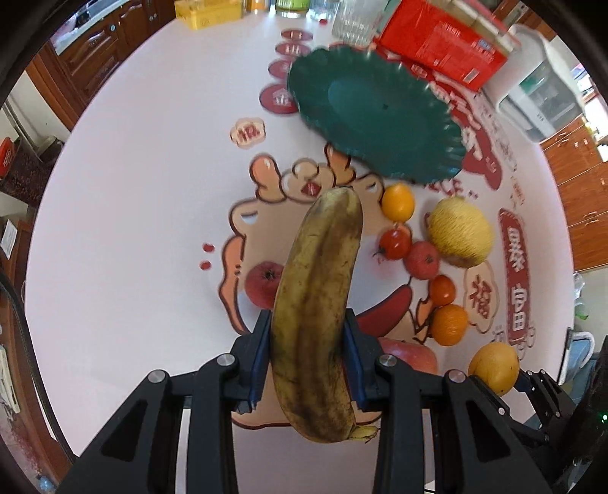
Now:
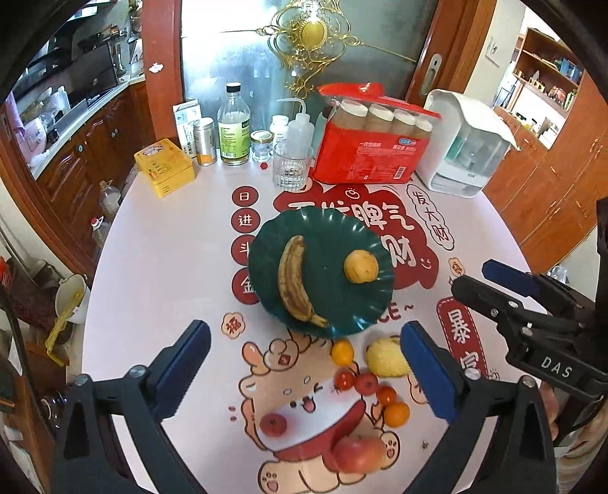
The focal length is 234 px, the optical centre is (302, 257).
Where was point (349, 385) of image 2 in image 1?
[402, 250]
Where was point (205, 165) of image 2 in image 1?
[255, 13]
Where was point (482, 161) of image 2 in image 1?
[553, 112]
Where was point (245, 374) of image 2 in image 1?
[246, 196]
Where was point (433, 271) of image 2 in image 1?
[497, 176]
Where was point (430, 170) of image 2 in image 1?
[501, 91]
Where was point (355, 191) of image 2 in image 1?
[421, 70]
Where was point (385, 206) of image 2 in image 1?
[452, 95]
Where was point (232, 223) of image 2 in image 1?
[276, 49]
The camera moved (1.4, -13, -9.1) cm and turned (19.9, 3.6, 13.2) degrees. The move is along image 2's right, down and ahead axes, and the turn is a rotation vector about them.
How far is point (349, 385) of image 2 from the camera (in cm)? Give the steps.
Same point in image 1: (402, 250)
Lens distortion: too large to triangulate
Estimated depth ≈ 27.7 cm
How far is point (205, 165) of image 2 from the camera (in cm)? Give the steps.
Same point in image 1: (255, 13)
Lens distortion: too large to triangulate
Estimated depth ≈ 50.5 cm
